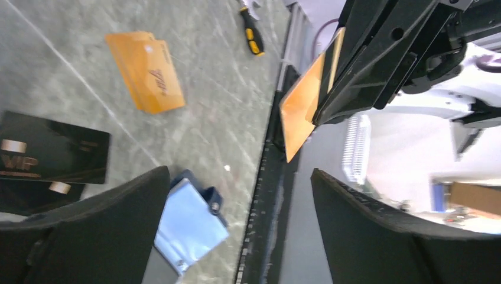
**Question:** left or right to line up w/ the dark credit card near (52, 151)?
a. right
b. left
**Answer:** b

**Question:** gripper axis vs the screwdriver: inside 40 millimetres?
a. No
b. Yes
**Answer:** a

